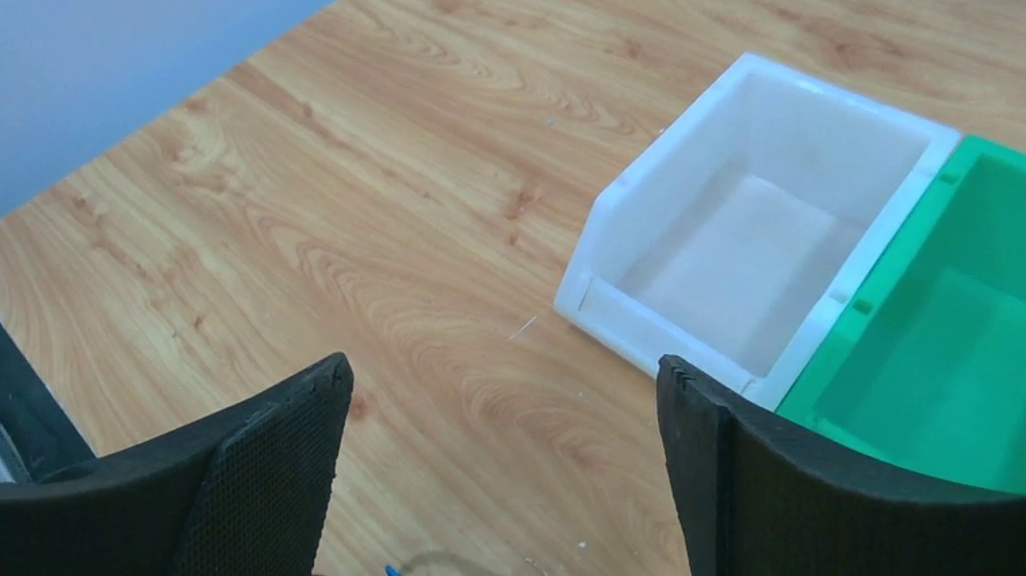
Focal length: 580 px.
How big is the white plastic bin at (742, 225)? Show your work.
Actual size ≈ 18.5 cm
Edge pixels: (642, 368), (834, 86)
Size in pixels = √((834 − 642)² + (368 − 86)²) = 341 px
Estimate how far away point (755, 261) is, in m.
0.35
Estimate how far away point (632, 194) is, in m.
0.29
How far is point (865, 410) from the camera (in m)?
0.29
